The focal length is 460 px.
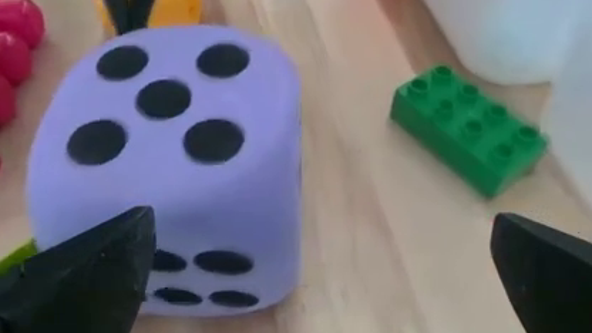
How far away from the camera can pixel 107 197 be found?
0.381 ft

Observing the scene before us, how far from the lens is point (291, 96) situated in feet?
0.444

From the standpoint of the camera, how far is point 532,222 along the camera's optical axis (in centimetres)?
10.1

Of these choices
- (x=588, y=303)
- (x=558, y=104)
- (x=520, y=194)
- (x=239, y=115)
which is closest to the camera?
(x=588, y=303)

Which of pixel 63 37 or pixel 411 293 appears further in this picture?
pixel 63 37

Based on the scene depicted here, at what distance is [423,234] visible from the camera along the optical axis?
197 millimetres

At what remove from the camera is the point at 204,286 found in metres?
0.147

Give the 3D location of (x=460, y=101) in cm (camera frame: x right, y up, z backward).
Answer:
(7.6, 3.0, -21.6)

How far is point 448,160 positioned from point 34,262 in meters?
0.180

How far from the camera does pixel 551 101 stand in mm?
233

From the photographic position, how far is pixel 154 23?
10.30 inches

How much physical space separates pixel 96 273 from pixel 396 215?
14.6cm

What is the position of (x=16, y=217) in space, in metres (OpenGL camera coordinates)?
(-0.126, -0.023, -0.204)

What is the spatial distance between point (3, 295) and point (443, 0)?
262 mm

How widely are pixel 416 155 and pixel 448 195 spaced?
2.5 centimetres

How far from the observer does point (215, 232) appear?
0.123 metres

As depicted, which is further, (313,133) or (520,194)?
(313,133)

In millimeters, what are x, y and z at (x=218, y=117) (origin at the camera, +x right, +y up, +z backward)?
(-22, 14, -128)

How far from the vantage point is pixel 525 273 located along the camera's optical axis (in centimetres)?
9.7

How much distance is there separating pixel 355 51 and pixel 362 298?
145mm

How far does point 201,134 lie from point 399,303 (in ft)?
0.344

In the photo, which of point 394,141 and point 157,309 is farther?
point 394,141

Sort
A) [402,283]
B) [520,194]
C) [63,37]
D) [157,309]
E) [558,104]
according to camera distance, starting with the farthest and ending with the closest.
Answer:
[63,37] > [558,104] > [520,194] > [402,283] > [157,309]
